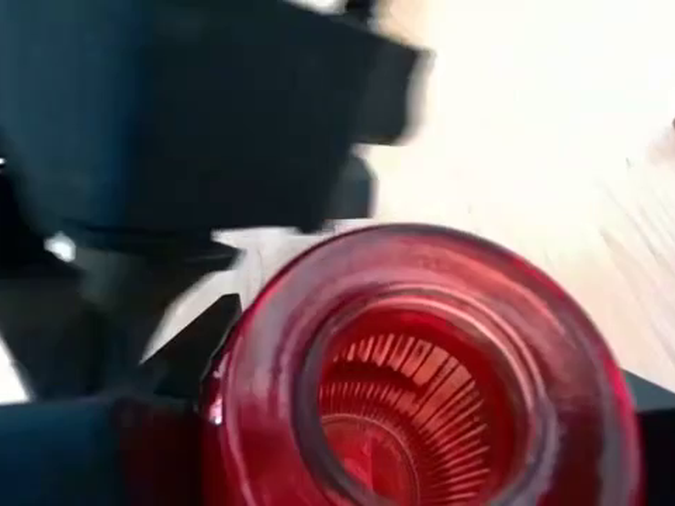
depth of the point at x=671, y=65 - 23.5cm
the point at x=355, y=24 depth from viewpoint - 6.4cm
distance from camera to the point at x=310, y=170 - 7.4cm
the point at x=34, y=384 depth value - 10.5cm
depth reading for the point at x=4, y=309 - 9.1cm
